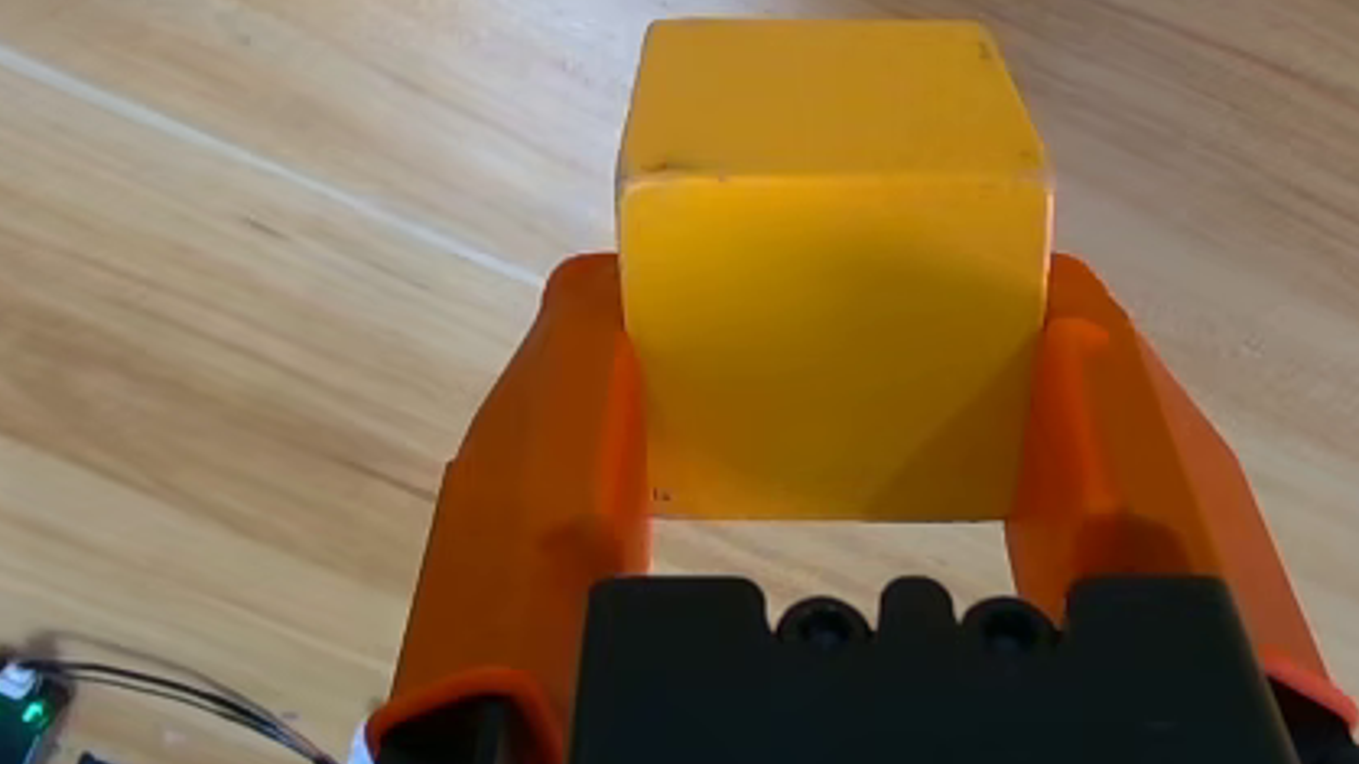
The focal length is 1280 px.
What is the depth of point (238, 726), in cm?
31.7
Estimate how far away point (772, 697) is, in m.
0.074
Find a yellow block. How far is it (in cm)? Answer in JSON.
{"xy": [830, 183], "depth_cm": 11.8}
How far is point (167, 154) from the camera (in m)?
0.271
